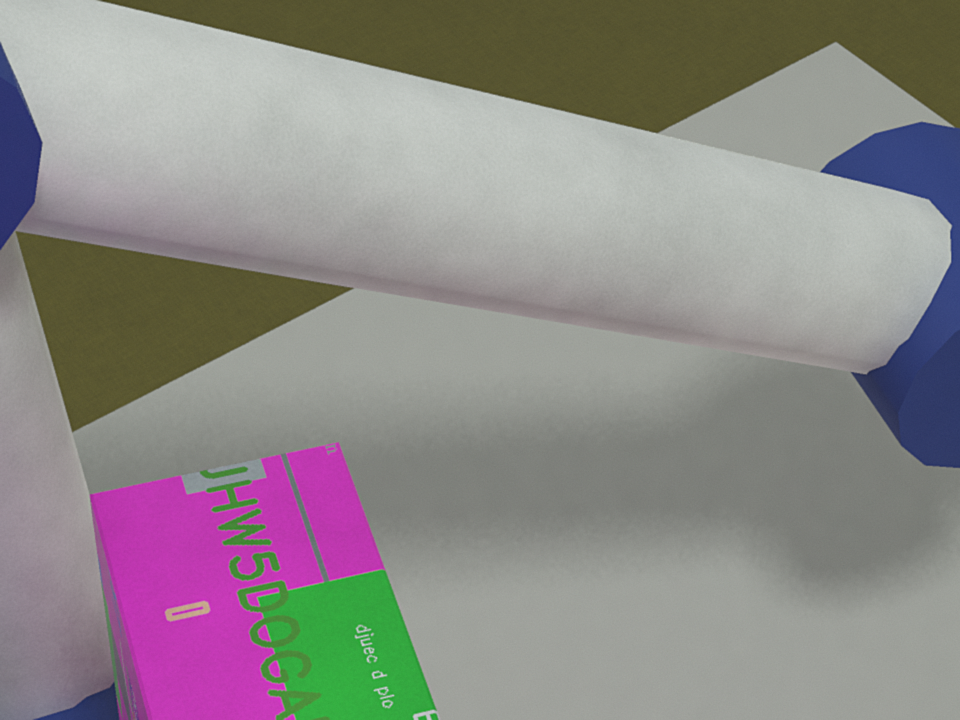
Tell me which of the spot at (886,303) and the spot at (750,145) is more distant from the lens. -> the spot at (750,145)
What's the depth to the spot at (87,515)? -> roughly 64.5 centimeters
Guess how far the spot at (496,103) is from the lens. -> roughly 62.4 centimeters
